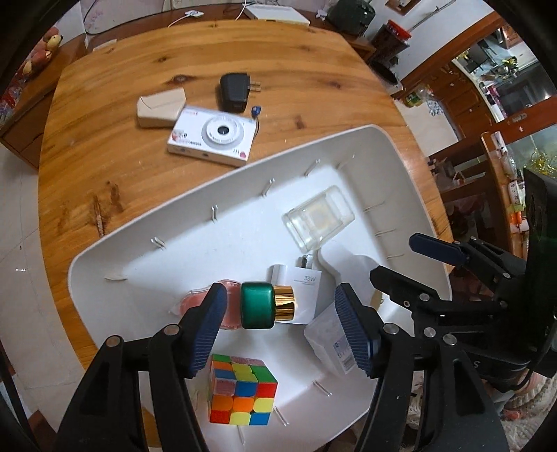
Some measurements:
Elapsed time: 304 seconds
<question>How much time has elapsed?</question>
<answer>304 seconds</answer>
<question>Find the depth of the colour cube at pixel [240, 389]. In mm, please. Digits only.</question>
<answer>139</answer>
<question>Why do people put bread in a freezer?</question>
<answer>Freezing bread helps it keep for longer.</answer>
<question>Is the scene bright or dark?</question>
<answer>Bright</answer>
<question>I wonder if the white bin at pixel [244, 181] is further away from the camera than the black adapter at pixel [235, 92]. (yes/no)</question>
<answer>No.</answer>
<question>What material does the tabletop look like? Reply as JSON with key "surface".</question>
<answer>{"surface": "wood"}</answer>
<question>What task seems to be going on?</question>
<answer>Picking items from a bin</answer>
